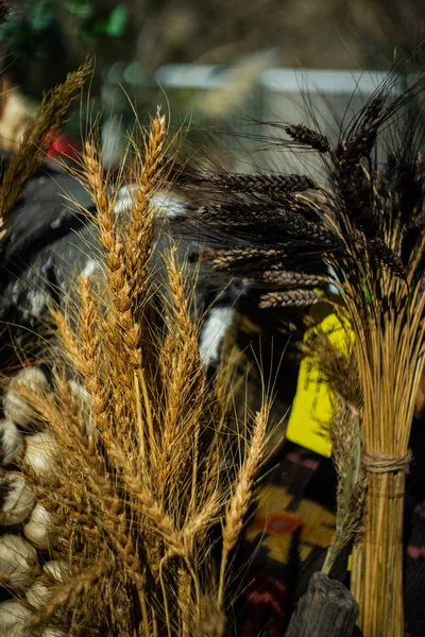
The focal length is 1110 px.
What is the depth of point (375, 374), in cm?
82.1
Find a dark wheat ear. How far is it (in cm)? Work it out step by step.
Location: (260, 183)
Opposite edges: (205, 181), (313, 185)
Apparent span = sqrt((313 - 205)**2 + (185 - 181)**2) = 108 px
Actual span ~ 7.6 cm
Depth = focal length * actual span / apparent span = 1110 * 7.6 / 108 = 78.1 cm
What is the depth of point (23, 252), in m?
1.047
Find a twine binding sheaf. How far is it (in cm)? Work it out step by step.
Location: (386, 462)
Opposite edges: (362, 463), (410, 461)
Apparent span = sqrt((410 - 362)**2 + (463 - 461)**2) = 48 px
Actual span ~ 3.5 cm
Depth = focal length * actual span / apparent span = 1110 * 3.5 / 48 = 80.9 cm
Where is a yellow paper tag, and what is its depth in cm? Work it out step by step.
Location: (316, 394)
Opposite edges: (306, 448), (332, 313)
Apparent span = sqrt((332 - 306)**2 + (448 - 313)**2) = 137 px
Actual span ~ 11.5 cm
Depth = focal length * actual span / apparent span = 1110 * 11.5 / 137 = 93.2 cm
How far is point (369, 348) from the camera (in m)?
0.832
